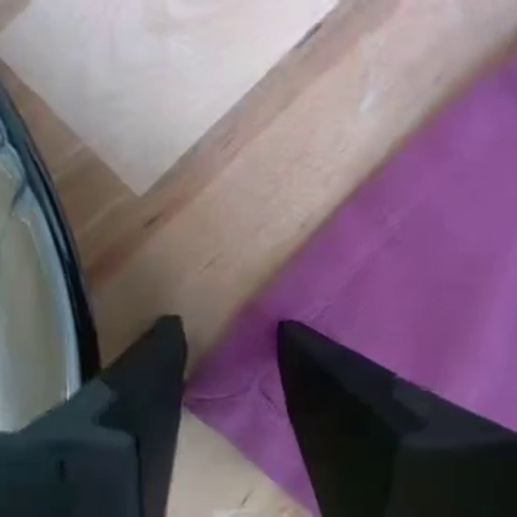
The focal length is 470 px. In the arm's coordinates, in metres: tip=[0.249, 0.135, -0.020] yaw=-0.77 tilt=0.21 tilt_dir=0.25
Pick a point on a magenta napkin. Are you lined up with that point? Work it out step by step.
Magenta napkin: at (473, 272)
Spot straight below the gripper: (237, 343)
Error right in the picture ~ 0.052 m
Error up in the picture ~ 0.017 m
Picture right, in the arm's axes = (cos(yaw), sin(yaw)) = (cos(-0.77), sin(-0.77)) = (0.718, -0.696)
Picture up, in the arm's axes = (-sin(yaw), cos(yaw)) = (0.696, 0.718)
Move = error right * picture right + error up * picture up = 0.052 * (0.718, -0.696) + 0.017 * (0.696, 0.718) = (0.049, -0.024) m
Target = tip + move = (0.249, 0.135) + (0.049, -0.024) = (0.298, 0.111) m
Length of the move = sqrt(0.049**2 + (-0.024)**2) = 0.055 m
Lined up (within 0.02 m)? 0.055 >= 0.02, so no
